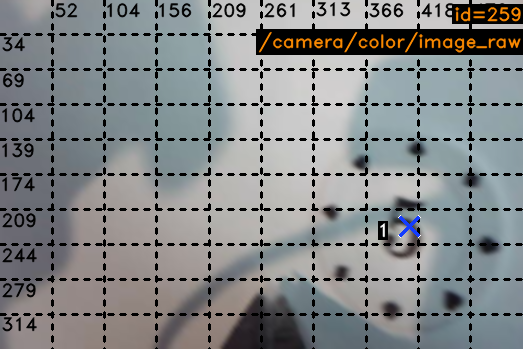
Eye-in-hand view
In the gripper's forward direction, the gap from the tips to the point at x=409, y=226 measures 0.013 meters.
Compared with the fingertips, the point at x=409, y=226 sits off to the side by 0.028 meters to the right.
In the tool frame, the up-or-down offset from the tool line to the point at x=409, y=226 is 0.006 meters up.
